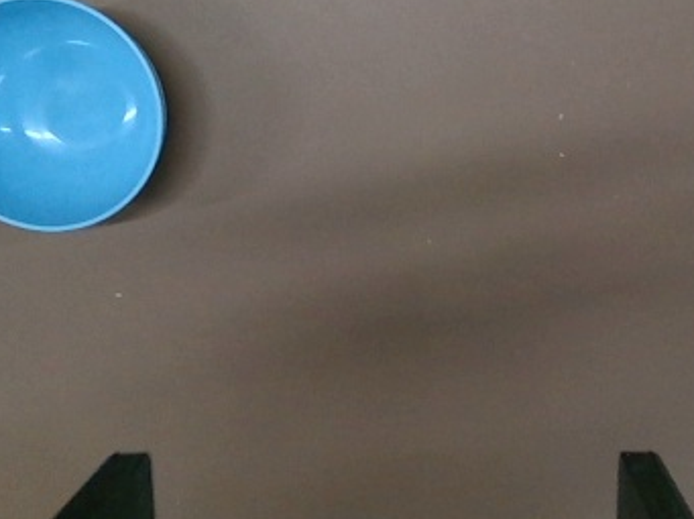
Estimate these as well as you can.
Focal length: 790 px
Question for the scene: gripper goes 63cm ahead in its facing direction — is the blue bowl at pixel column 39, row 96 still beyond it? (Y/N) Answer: N
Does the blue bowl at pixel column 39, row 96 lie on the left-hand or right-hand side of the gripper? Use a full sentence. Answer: In the photo, the blue bowl at pixel column 39, row 96 is found to the left of the gripper.
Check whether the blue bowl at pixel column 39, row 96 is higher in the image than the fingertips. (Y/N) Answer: Y.
